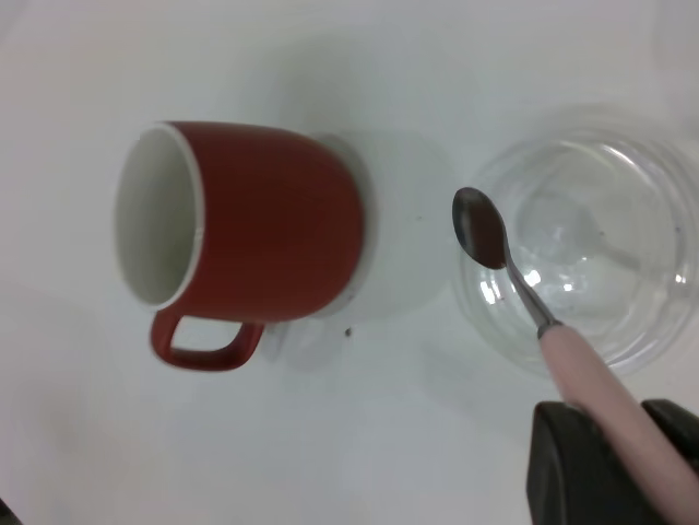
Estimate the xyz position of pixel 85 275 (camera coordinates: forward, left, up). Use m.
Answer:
(0.547, 0.211, -0.005)

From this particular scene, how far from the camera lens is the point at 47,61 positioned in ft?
2.005

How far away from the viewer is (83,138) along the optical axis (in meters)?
0.552

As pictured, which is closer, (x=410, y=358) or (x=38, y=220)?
(x=410, y=358)

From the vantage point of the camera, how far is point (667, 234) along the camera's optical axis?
21.6cm

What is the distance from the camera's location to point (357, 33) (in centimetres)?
31.8

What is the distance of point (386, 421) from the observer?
0.305 m

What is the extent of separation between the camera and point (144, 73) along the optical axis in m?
0.475

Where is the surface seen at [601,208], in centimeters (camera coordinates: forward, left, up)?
(23.2, -8.9, 2.1)

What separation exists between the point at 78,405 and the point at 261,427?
0.250 metres

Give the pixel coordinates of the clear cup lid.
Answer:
[594,258]

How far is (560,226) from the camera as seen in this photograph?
242mm

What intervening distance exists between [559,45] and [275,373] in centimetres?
21.8

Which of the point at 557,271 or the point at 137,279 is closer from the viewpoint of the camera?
the point at 557,271

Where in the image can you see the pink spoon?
(512, 279)

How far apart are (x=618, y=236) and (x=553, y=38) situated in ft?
0.252

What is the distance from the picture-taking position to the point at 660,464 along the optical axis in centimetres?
11.4

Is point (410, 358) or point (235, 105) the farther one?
point (235, 105)

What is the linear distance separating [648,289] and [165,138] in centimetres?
19.2

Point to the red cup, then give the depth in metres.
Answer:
(258,235), 0.268 metres
